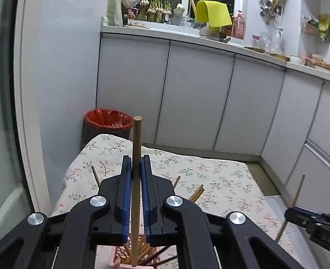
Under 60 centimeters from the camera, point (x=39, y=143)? Yes
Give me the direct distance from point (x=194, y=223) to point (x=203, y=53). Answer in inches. 44.8
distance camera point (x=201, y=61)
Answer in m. 1.094
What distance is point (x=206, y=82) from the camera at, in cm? 114.8
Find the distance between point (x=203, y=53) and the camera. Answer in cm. 107.4
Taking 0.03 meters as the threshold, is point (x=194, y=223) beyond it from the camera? Yes
